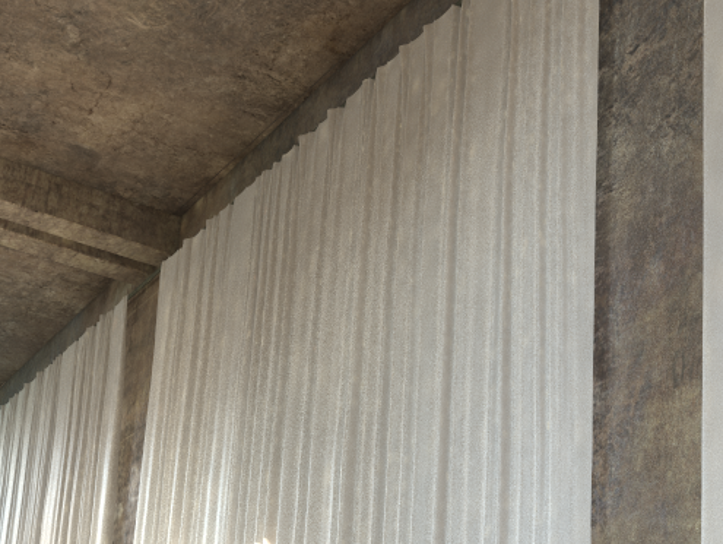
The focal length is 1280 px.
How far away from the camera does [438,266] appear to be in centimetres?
1075

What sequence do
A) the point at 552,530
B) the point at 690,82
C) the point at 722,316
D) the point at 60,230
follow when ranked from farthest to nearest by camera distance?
the point at 60,230 > the point at 690,82 > the point at 552,530 > the point at 722,316

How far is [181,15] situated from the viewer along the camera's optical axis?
13.2m

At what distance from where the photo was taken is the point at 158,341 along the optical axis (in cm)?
1572

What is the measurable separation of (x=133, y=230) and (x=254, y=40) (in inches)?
145

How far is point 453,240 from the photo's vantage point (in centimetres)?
1064

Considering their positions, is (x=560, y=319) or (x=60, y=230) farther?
(x=60, y=230)

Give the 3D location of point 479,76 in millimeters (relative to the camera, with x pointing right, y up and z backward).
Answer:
(935, 1523, -11099)

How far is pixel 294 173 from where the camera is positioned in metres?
13.7

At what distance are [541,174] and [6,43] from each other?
6389 mm

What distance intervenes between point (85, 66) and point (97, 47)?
0.37m

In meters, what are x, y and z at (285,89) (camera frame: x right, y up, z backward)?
(-0.81, 1.86, -14.18)

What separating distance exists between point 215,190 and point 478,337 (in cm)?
665

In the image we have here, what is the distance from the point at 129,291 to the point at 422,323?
7.91 m

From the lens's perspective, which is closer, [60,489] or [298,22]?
[298,22]

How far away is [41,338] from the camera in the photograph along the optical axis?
66.6ft

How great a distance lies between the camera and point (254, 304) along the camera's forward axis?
1361 centimetres

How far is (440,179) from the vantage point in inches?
438

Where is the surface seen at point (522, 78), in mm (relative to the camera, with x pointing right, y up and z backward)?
(1211, 1431, -10554)

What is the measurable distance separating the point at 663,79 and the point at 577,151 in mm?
721

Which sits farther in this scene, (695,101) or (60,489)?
(60,489)

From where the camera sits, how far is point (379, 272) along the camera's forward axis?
11.5m

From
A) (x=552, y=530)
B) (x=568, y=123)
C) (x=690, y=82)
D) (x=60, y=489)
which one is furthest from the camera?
(x=60, y=489)
